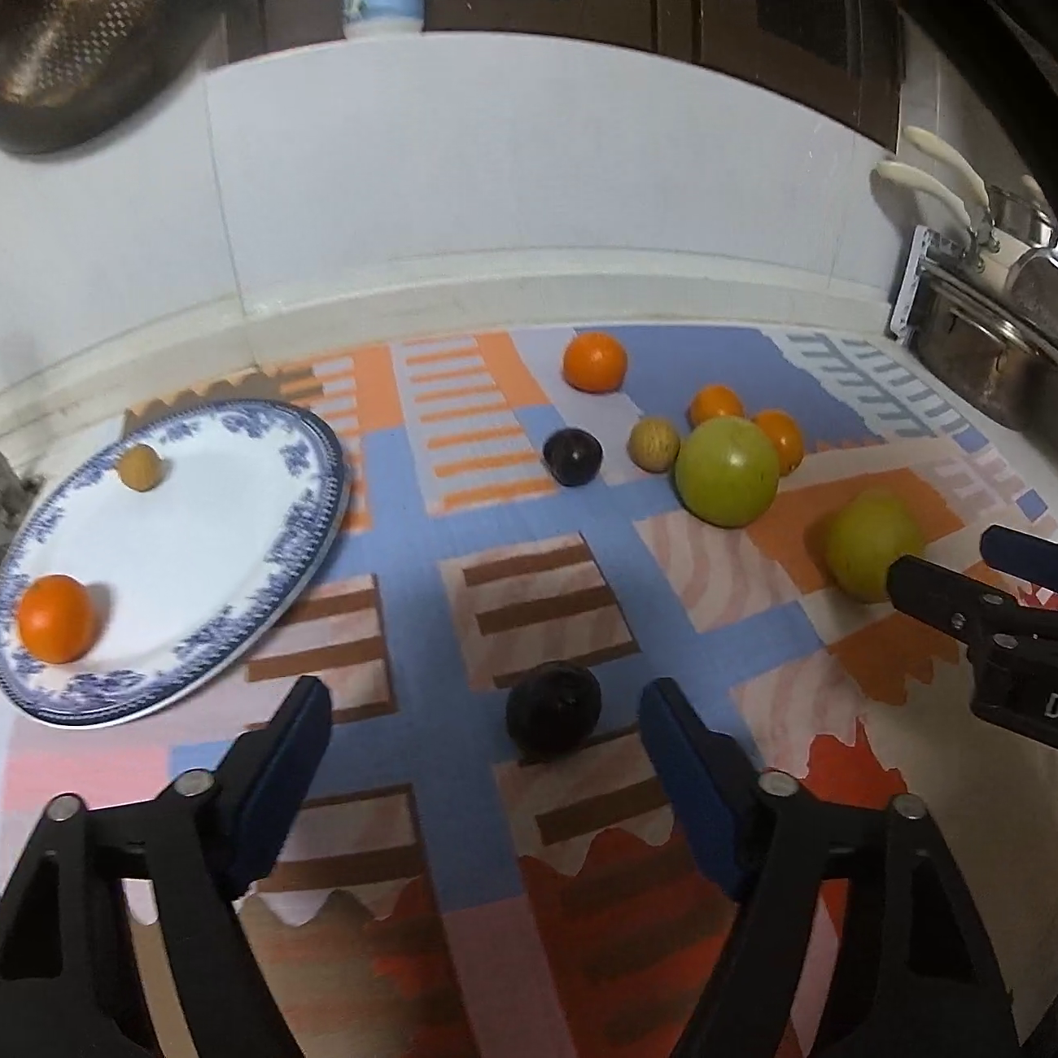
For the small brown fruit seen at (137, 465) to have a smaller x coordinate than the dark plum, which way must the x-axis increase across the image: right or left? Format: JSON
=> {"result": "right"}
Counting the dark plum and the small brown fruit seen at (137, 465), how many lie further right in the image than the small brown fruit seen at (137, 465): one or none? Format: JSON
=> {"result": "one"}
